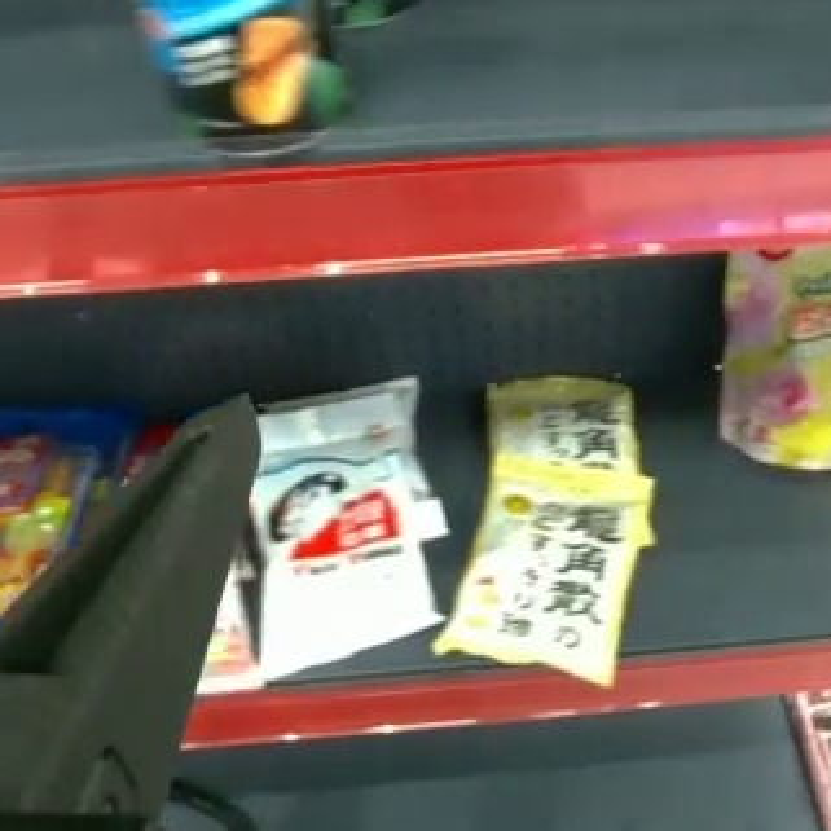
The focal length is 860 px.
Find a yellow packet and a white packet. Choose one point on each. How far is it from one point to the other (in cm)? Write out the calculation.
Yellow packet: pixel (570, 531), depth ≈ 69.3 cm
White packet: pixel (337, 519), depth ≈ 68.1 cm
Difference across the image ≈ 18.6 cm
Depth difference = 69.3 − 68.1 = 1.2 cm
Straight-line distance = √(difference across the image² + depth difference²) = √(18.6² + 1.2²) = 18.6 cm
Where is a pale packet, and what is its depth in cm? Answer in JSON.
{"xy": [827, 353], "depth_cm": 70.7}
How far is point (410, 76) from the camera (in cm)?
35.1
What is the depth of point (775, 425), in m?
0.745
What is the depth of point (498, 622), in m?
0.640
